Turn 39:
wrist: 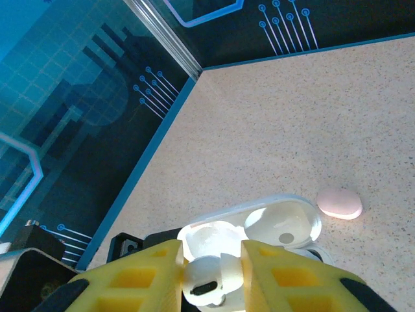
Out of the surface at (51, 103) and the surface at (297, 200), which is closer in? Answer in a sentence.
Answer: I'd say the surface at (297, 200).
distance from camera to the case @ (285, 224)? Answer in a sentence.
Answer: It's about 9.4 centimetres away.
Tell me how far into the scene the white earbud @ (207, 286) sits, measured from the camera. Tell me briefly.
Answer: Approximately 8.3 centimetres.
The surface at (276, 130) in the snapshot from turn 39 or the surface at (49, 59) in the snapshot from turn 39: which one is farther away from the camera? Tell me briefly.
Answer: Farther: the surface at (49, 59) in the snapshot from turn 39
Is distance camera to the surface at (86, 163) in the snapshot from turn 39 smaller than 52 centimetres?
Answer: No.
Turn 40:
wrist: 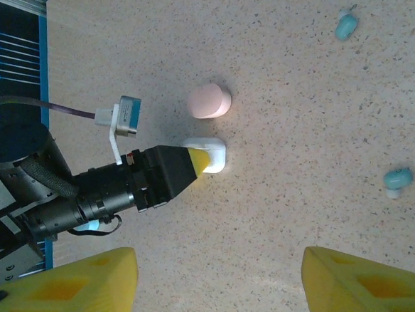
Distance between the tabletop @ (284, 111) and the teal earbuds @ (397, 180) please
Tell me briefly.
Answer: 12.8 centimetres or so.
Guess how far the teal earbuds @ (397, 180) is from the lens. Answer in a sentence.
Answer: It's 22.9 centimetres away.
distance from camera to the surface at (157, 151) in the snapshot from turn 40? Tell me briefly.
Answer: 28.8 centimetres.
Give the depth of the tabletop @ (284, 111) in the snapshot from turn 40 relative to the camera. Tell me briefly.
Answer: Depth: 30.7 centimetres.
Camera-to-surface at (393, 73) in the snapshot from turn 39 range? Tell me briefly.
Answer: Roughly 44.0 centimetres.
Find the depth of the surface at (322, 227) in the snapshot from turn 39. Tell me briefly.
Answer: 37.7 centimetres, roughly.
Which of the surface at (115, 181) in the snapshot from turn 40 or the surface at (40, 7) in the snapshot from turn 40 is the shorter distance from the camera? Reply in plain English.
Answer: The surface at (115, 181) in the snapshot from turn 40, I think.
